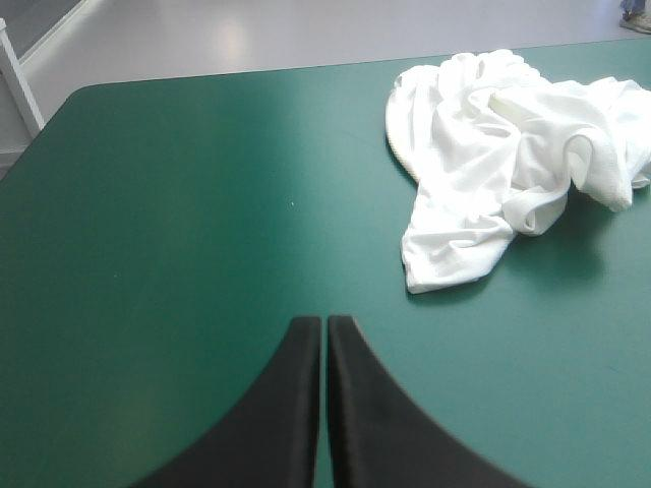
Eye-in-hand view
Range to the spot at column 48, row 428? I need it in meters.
0.303 m
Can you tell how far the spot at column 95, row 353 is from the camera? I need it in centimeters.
34.5 cm
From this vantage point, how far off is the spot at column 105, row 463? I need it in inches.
11.1 in
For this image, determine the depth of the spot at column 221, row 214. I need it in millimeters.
460 mm
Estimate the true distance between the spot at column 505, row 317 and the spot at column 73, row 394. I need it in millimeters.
285 mm
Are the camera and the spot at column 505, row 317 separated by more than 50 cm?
nope
